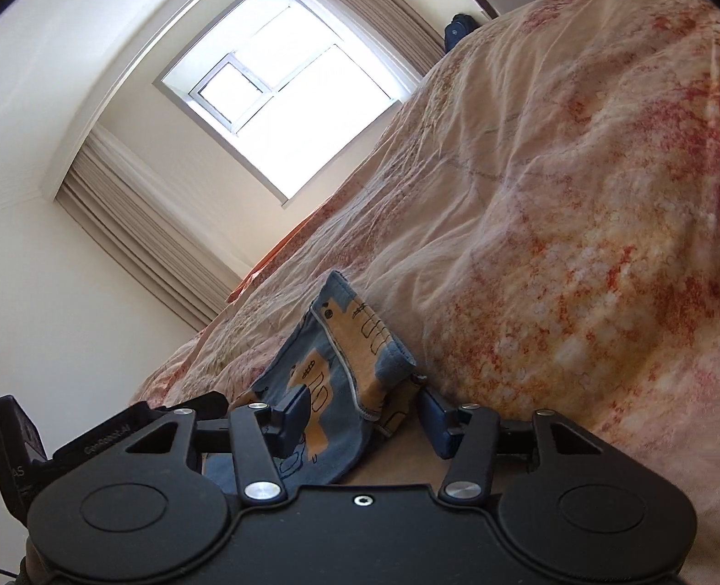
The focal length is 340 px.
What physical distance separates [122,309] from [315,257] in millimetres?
2565

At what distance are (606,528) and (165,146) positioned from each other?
3.130 meters

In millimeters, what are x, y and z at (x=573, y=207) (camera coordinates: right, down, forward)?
(93, -38, 125)

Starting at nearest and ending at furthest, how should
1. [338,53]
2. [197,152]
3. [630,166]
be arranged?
[630,166], [197,152], [338,53]

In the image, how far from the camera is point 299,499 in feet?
0.175

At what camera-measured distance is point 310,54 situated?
2819 millimetres

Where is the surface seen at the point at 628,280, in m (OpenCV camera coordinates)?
(0.089, -0.005, 0.088)

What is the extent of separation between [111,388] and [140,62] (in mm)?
2650

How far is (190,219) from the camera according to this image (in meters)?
2.489

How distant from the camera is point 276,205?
2686mm

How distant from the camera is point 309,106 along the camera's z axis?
3018 millimetres

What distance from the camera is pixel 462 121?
25.7 centimetres

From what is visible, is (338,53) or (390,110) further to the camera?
(338,53)

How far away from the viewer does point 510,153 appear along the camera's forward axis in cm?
19.7

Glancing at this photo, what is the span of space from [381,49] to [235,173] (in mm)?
1521

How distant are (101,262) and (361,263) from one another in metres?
2.993

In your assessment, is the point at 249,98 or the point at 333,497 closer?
the point at 333,497

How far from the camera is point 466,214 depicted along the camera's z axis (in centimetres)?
22.6

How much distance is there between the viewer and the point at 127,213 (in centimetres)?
235.9

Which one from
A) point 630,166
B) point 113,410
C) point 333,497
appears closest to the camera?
point 333,497

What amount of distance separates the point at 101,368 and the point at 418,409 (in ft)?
7.847

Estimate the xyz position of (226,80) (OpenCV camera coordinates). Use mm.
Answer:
(-1355, -2174, 2810)

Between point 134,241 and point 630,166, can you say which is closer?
point 630,166
